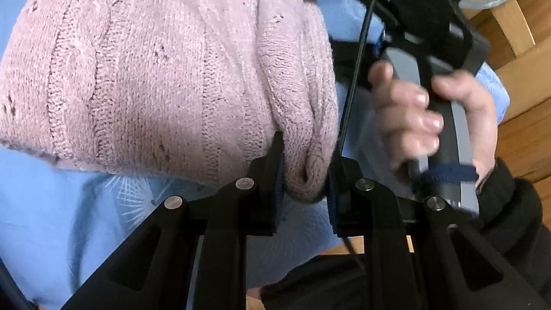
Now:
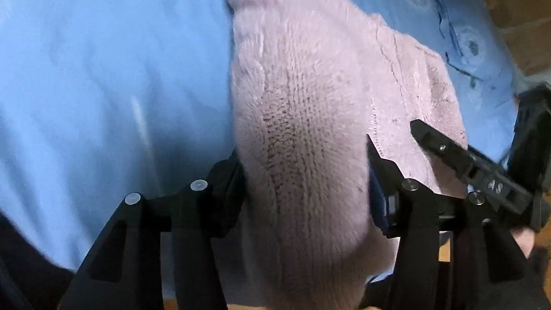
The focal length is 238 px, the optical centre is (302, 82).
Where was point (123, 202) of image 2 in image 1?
on the gripper
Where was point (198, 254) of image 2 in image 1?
on the gripper
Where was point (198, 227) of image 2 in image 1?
on the gripper
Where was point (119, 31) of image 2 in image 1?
out of view
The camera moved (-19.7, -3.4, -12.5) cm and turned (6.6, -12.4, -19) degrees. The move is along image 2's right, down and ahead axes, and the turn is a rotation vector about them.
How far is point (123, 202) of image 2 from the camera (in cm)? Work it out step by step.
In image 1: it moves with the camera, so can't triangulate
Depth by eye ≈ 5.8 cm
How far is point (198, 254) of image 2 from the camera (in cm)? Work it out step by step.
In image 1: it moves with the camera, so can't triangulate
Depth by eye ≈ 4.5 cm
